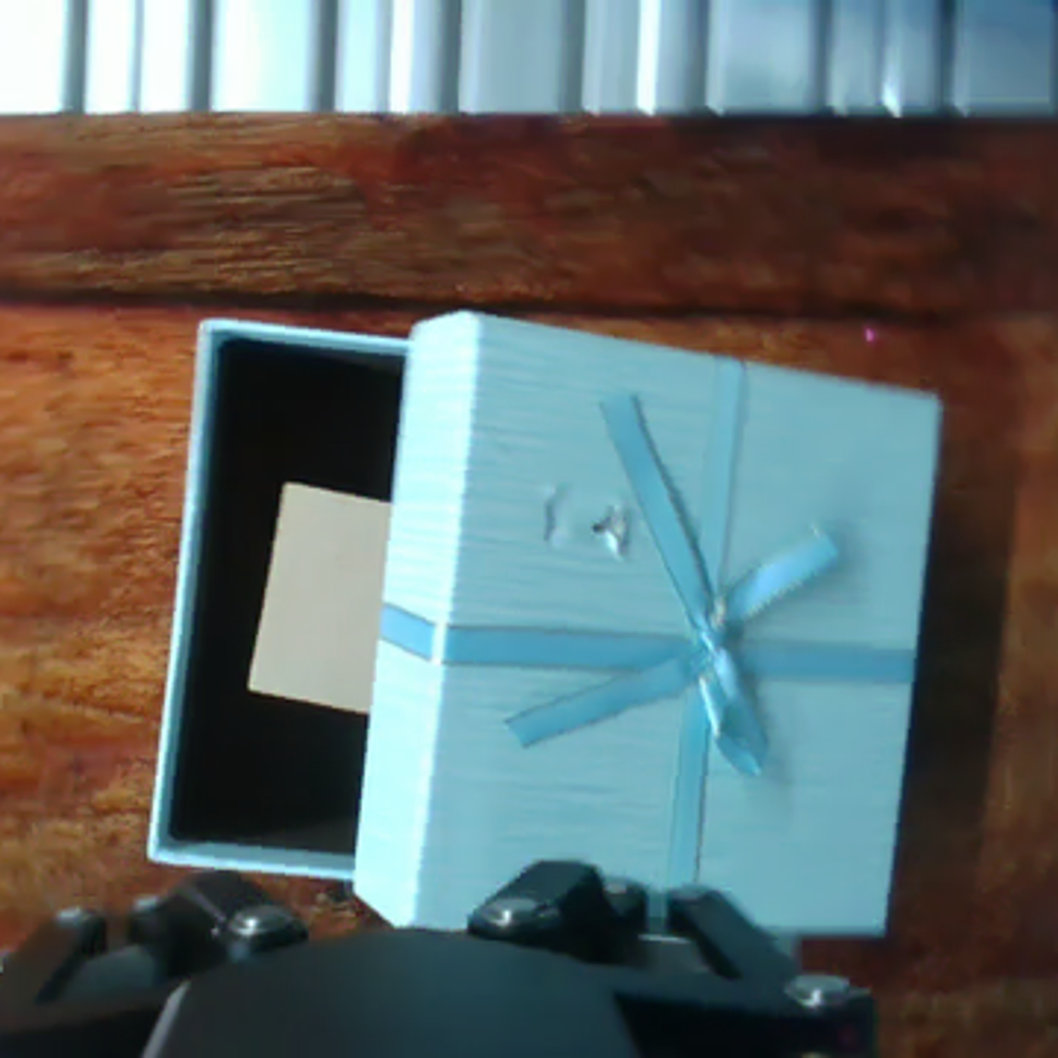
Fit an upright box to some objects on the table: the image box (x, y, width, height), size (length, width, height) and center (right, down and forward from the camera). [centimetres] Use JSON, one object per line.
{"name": "open blue gift box", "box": [150, 314, 790, 621], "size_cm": [20.7, 14.9, 10.5], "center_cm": [0.6, 2.7, 37.6]}

